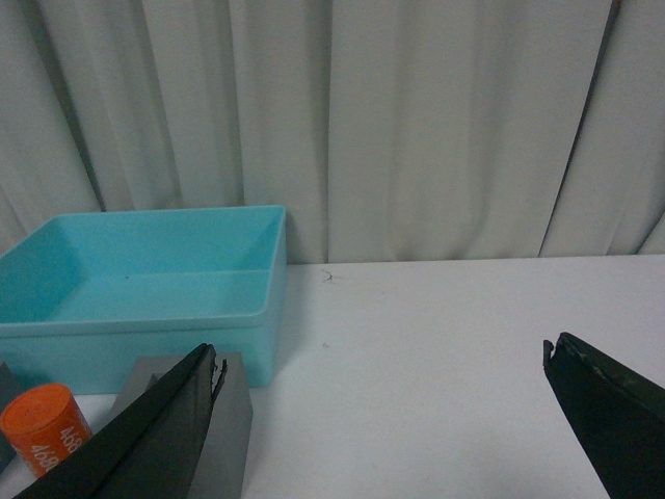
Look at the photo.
Q: Side offset from my fingertips to the orange cylinder? In cm, please. Format: JSON Use signs: + is right.
A: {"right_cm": -22.0}
Q: Would the orange cylinder remain out ahead of the end effector after it moves 7 centimeters forward? Format: JSON
A: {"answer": true}
Q: vertical distance from gripper axis to the orange cylinder (gripper frame)? In cm, please. Format: JSON Count down as positive.
A: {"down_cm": 18.8}
